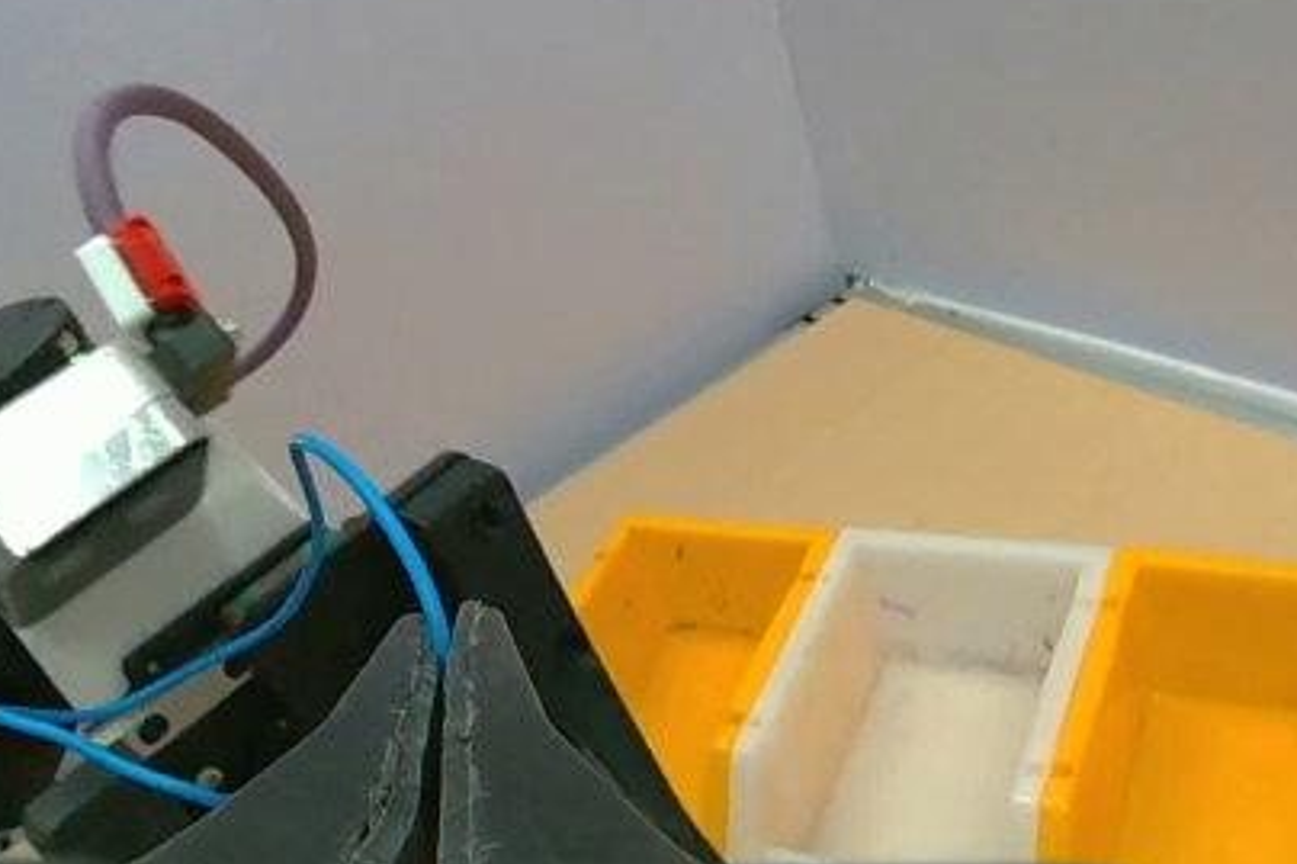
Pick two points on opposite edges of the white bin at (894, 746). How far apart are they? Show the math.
True span: about 11.6 cm
Edge pixels: (764, 692), (1062, 717)
Span in pixels = sqrt((1062 - 764)^2 + (717 - 692)^2) = 299 px
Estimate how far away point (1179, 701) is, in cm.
54.4
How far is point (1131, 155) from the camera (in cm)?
68.6
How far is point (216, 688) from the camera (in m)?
0.240
